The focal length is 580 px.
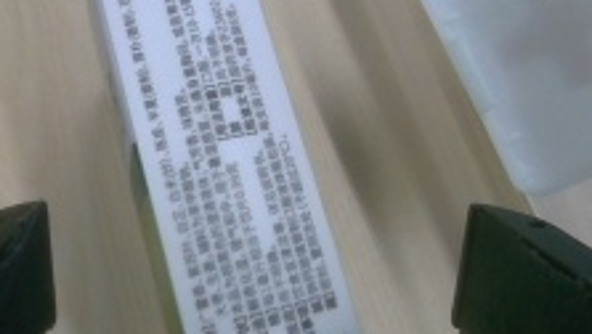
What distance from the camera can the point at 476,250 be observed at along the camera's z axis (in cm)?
10.1

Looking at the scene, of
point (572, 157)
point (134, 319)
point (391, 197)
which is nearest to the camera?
point (572, 157)

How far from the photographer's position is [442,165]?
0.684 ft

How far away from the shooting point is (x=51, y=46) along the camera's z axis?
184 mm

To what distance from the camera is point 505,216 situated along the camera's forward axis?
0.097 meters

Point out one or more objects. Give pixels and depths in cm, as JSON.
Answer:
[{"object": "carton", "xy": [237, 197], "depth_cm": 9.0}]

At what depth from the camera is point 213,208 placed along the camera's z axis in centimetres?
8.9

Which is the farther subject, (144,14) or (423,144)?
(423,144)

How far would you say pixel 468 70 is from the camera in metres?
0.156

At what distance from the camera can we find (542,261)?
8.5cm

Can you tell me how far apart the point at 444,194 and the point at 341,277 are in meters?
0.121

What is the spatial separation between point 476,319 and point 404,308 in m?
0.094

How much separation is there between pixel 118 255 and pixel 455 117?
12.6 cm

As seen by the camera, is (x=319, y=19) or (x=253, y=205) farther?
(x=319, y=19)

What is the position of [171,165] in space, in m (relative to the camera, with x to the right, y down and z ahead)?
(-0.020, 0.000, 0.089)

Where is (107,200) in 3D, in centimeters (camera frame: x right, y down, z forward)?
(-6.0, 1.0, 17.6)

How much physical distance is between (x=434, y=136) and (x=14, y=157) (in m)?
0.141

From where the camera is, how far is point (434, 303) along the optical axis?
195 millimetres
